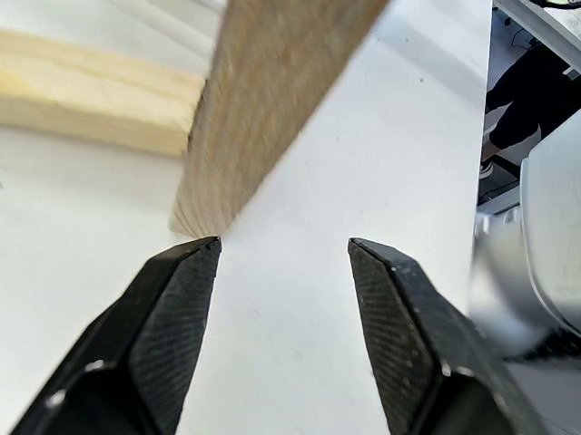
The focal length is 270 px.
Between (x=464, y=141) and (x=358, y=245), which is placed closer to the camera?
(x=358, y=245)

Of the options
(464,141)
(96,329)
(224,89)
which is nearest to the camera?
(96,329)

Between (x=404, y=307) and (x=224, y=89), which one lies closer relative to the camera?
(x=404, y=307)

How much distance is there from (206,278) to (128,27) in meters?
0.19

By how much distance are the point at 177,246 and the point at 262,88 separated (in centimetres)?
5.1

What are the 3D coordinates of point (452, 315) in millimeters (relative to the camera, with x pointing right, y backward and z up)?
(34, -57, -17)

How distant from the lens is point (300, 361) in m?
0.13

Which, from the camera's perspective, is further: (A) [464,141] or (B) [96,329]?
(A) [464,141]

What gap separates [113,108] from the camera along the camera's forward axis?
0.403 ft

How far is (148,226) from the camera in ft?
0.43

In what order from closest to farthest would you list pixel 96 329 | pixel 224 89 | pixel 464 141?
pixel 96 329
pixel 224 89
pixel 464 141

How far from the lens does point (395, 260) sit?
0.233ft

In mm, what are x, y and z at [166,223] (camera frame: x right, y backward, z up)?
(-61, -135, 4)

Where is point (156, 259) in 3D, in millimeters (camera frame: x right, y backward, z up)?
(-34, -71, -7)

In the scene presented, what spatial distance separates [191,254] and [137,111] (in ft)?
0.29

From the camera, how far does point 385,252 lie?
0.251ft

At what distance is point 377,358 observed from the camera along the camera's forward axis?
0.242 feet

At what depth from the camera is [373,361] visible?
0.255 ft

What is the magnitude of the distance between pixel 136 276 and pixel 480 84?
41.8cm

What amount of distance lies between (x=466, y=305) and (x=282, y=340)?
13.3 centimetres

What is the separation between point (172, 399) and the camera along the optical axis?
64 millimetres

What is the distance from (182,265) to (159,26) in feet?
0.66

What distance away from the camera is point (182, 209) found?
129 millimetres
